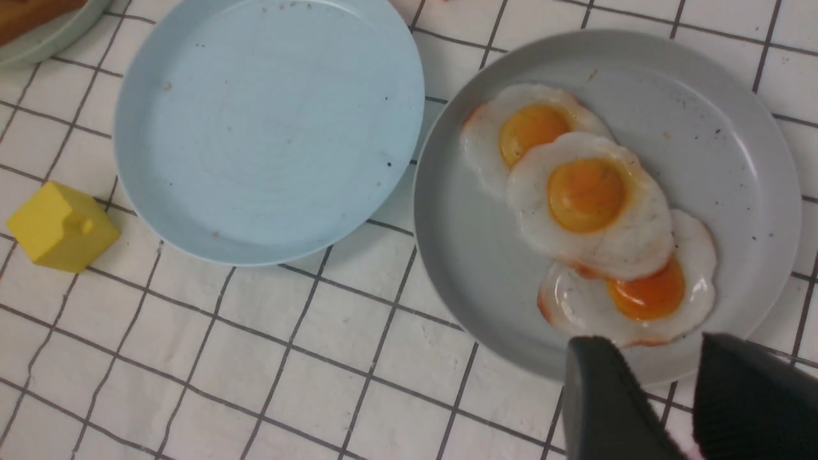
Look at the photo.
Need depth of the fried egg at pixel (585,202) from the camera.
I'd estimate 28.7cm.
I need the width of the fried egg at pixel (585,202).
Looks like 8.6cm.
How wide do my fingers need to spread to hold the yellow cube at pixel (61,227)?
Roughly 4.8cm.
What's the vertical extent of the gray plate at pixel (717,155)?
I'd say 1.7cm.
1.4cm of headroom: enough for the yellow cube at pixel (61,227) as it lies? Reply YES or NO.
NO
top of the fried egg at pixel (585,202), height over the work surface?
Its top is 2.5cm up.
